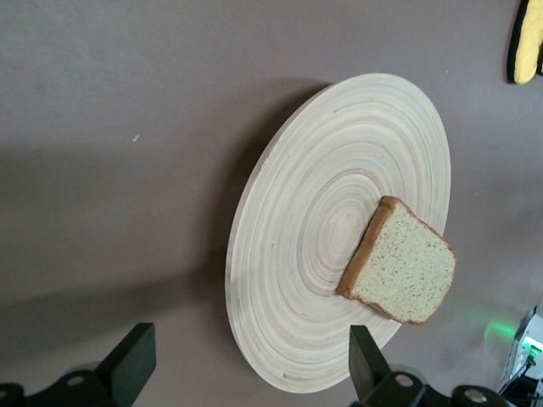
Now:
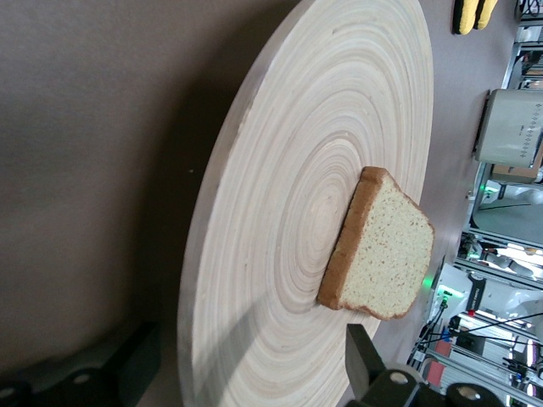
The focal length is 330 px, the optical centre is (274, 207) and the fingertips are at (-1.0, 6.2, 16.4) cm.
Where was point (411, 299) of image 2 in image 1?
[430, 312]
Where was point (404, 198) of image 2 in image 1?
[419, 223]
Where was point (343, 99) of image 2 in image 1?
[355, 147]
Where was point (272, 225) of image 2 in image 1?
[295, 224]
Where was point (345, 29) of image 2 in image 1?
[346, 108]
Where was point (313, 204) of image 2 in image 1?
[332, 217]
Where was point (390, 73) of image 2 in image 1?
[400, 129]
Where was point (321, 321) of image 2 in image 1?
[340, 309]
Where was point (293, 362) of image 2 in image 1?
[311, 329]
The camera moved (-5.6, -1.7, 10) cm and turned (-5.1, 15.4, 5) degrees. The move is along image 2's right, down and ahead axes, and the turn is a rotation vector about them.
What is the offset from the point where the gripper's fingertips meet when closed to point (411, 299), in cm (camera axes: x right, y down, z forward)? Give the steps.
Same point in image 1: (430, 312)
Lens distortion: small
Without the rotation = (430, 312) rotated by (5.1, -15.4, -5) degrees = (336, 264)
Parallax in x = 336 - 411 = -75 px
Pixels from centre = 336 - 274 = 62 px
Depth = (focal length * move right - pixels from centre * move ahead) / parallax = (330 * (-5.6) - 62 * 10) / (-75) = (-1848 - 620) / (-75) = -2468 / (-75) = 32.9 cm
Right of the camera: about 13.9 cm
Down from the camera: about 9.3 cm
Offset = (right, down, depth) - fingertips = (13.9, 9.3, 32.9) - (-1.0, 6.2, 16.4) = (14.9, 3.1, 16.5) cm
Would the fingertips close on that exact spot? no
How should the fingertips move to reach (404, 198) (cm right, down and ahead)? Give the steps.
Same point in image 1: (419, 223)
Lens distortion: small
Without the rotation = (419, 223) rotated by (5.1, -15.4, -5) degrees = (322, 185)
Parallax in x = 322 - 404 = -82 px
Pixels from centre = 322 - 274 = 48 px
Depth = (focal length * move right - pixels from centre * move ahead) / parallax = (330 * (-5.6) - 48 * 10) / (-82) = (-1848 - 480) / (-82) = -2328 / (-82) = 28.4 cm
Right of the camera = (x - centre x) * depth / focal length = (404 - 274) * 28.4 / 330 = 11.2 cm
Down from the camera = (y - centre y) * depth / focal length = (198 - 207) * 28.4 / 330 = -0.8 cm
Offset = (right, down, depth) - fingertips = (11.2, -0.8, 28.4) - (-1.0, 6.2, 16.4) = (12.2, -7.0, 12.0) cm
Would the fingertips close on that exact spot? no
